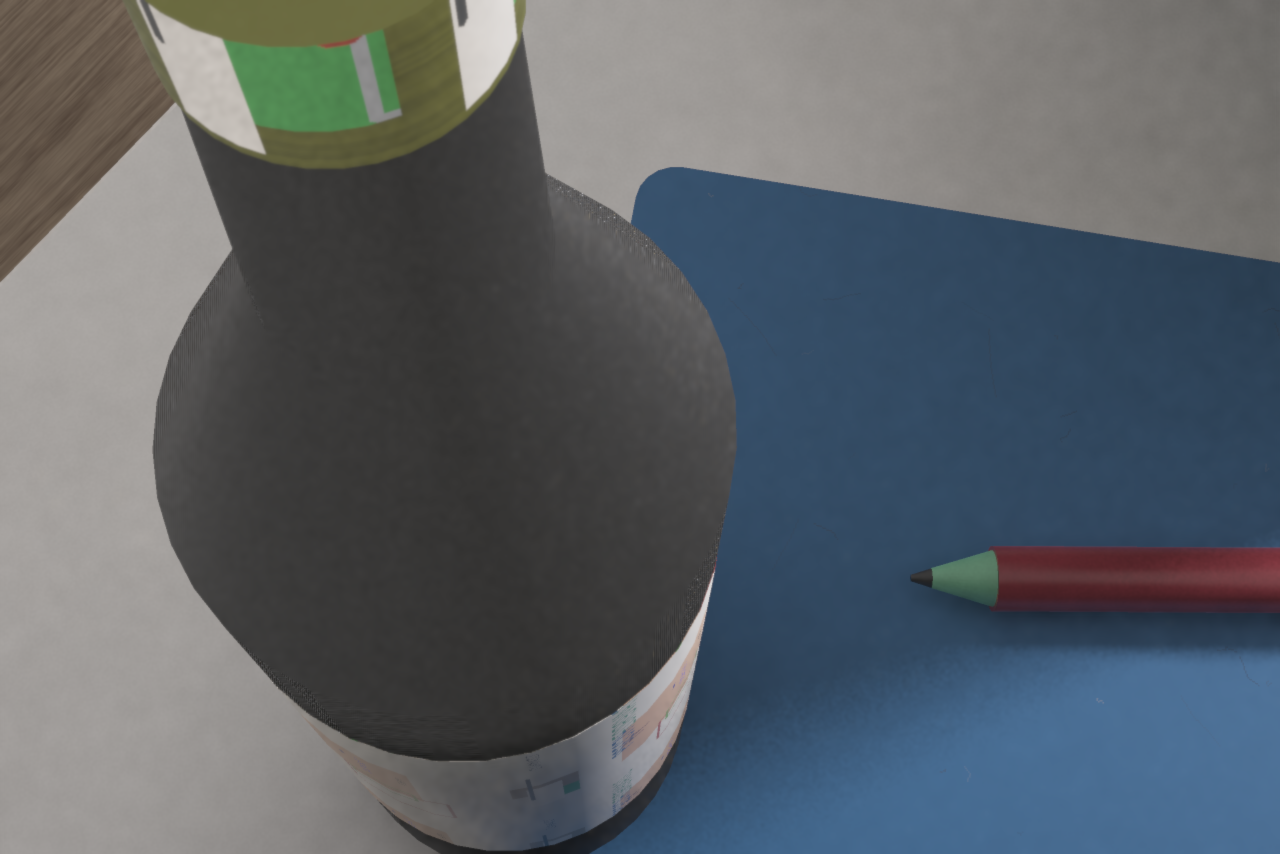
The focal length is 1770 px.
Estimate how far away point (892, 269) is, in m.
0.44
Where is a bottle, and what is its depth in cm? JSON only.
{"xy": [437, 420], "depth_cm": 18.0}
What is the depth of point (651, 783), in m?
0.37
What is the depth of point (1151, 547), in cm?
40.9
